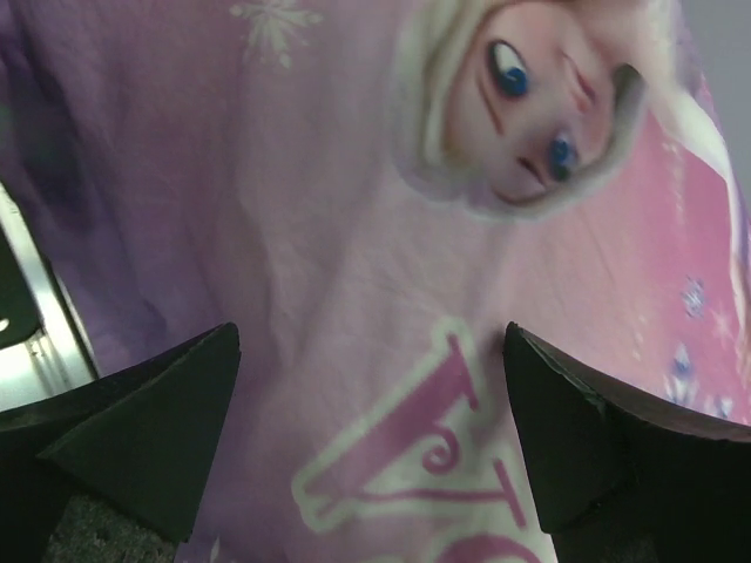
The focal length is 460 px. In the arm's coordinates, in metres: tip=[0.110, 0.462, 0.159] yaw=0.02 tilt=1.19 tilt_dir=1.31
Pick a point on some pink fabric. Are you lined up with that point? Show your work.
Pink fabric: pixel (254, 205)
Spot straight below the gripper: (368, 336)
Gap right in the picture ≈ -0.034 m
Gap up in the picture ≈ 0.045 m
Picture right, in the arm's axes = (cos(yaw), sin(yaw)) = (cos(0.02), sin(0.02)) = (1.000, 0.020)
Picture up, in the arm's axes = (-sin(yaw), cos(yaw)) = (-0.020, 1.000)
Move = gap right · picture right + gap up · picture up = -0.034 · (1.000, 0.020) + 0.045 · (-0.020, 1.000) = (-0.035, 0.044) m
Target = tip + move = (0.110, 0.462) + (-0.035, 0.044) = (0.075, 0.506) m
Length of the move = √((-0.035)² + 0.044²) = 0.056 m
Lined up (within 0.02 m)? 0.056 ≥ 0.02, so no
